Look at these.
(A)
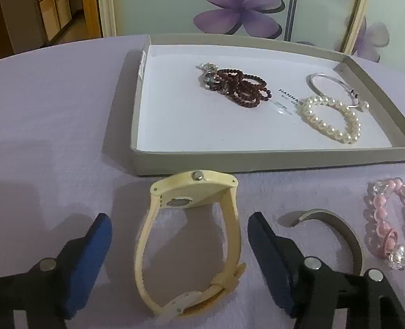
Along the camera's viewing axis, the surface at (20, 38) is 52.9 inches out.
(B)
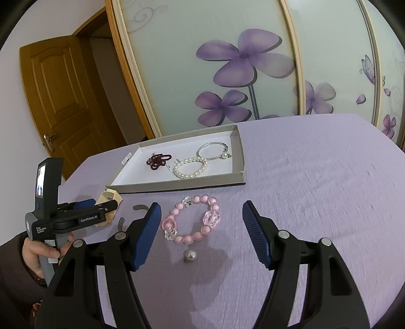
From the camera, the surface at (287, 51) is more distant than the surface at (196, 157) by 6.9 inches.
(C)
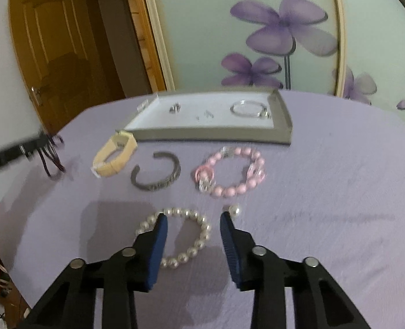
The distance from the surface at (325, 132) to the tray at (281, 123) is 3.3 inches.
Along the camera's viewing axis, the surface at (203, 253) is 5.6 inches out.
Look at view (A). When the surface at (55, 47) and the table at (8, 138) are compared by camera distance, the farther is the surface at (55, 47).
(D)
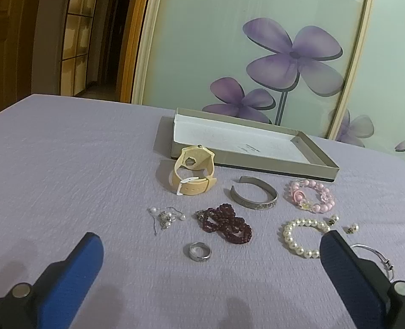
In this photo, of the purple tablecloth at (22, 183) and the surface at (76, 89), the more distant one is the surface at (76, 89).
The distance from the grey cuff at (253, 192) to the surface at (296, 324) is 7.8 inches.
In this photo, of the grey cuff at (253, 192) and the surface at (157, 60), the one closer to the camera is the grey cuff at (253, 192).
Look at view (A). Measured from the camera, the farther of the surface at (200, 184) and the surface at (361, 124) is the surface at (361, 124).
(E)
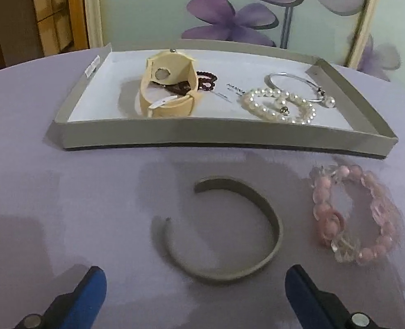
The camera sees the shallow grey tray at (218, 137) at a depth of 7.1 inches.
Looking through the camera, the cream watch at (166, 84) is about 9.6 inches away.
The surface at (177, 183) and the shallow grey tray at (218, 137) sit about 1.8 inches from each other.
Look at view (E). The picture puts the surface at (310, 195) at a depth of 6.4 inches.
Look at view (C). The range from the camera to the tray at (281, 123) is 10.9 inches.
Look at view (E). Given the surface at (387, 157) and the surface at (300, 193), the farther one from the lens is the surface at (387, 157).
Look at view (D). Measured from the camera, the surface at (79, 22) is 97.0 inches away.
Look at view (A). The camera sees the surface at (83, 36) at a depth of 84.7 inches.
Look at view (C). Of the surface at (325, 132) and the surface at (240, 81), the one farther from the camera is the surface at (240, 81).
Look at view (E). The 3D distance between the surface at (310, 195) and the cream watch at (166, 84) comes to 6.7 inches.
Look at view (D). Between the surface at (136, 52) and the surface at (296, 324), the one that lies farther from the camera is the surface at (136, 52).
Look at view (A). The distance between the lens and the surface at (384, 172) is 7.2 inches.
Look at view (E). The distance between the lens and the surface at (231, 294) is 4.4 inches.
